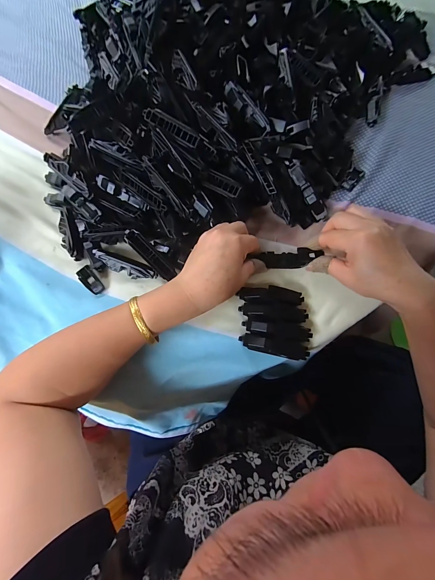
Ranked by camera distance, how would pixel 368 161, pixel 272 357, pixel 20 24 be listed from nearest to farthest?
pixel 272 357 → pixel 368 161 → pixel 20 24

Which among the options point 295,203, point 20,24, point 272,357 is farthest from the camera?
point 20,24

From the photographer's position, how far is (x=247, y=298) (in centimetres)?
32.5

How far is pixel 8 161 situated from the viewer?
402 mm

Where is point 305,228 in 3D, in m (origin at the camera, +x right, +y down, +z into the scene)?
(0.117, -0.078, 0.357)

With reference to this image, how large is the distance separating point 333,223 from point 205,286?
0.163 metres

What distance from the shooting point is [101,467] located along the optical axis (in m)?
0.973

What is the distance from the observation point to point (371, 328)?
611 millimetres

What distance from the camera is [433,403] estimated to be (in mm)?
294

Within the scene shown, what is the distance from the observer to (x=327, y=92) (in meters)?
0.393

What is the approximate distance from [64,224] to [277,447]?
1.389ft

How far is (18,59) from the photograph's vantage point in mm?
482

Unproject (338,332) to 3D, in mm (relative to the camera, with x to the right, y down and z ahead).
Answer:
(149, 55, 320)

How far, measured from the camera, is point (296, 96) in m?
0.379

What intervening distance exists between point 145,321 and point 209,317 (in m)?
0.087

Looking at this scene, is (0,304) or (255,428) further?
(255,428)

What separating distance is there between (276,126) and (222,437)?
46.7cm

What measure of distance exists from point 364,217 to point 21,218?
430 mm

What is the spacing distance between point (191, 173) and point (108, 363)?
0.229 metres

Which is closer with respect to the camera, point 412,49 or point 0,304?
point 0,304

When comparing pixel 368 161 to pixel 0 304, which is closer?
pixel 0 304

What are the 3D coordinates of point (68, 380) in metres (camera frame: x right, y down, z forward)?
(-0.139, 0.086, 0.242)

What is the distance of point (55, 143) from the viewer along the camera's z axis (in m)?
0.419
